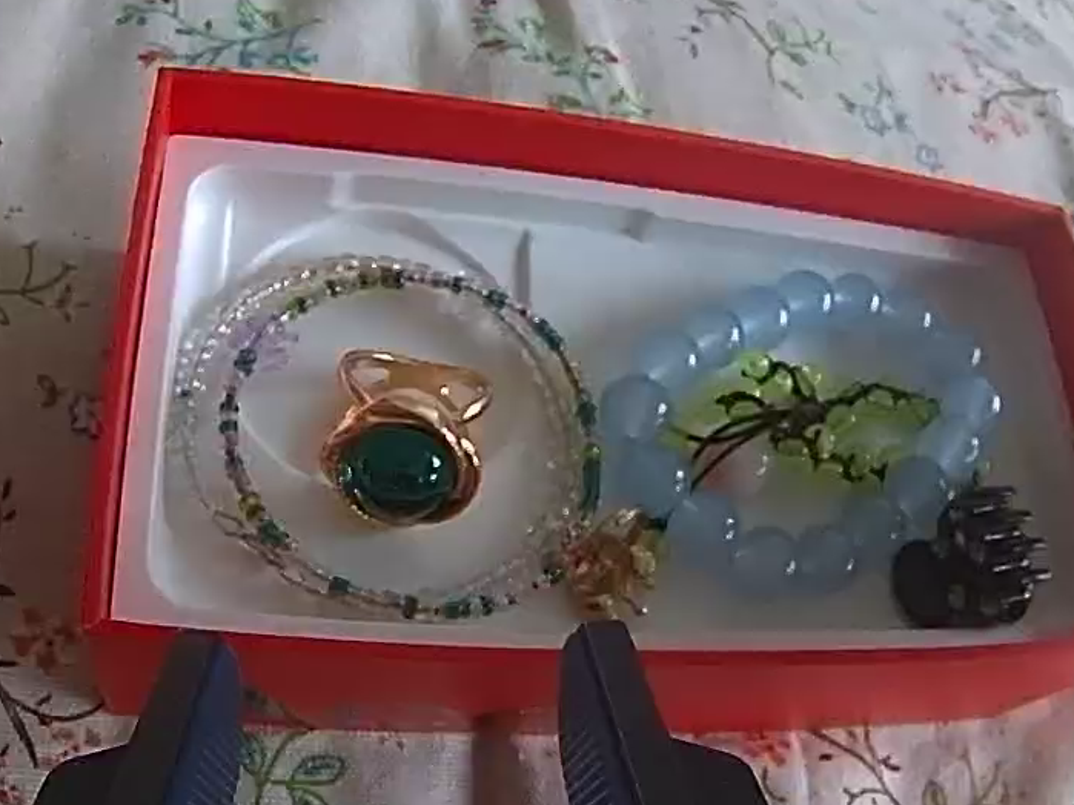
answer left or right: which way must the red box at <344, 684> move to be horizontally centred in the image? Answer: right
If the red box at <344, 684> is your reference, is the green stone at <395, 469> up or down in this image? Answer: up
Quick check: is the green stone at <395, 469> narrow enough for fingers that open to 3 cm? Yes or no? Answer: Yes.
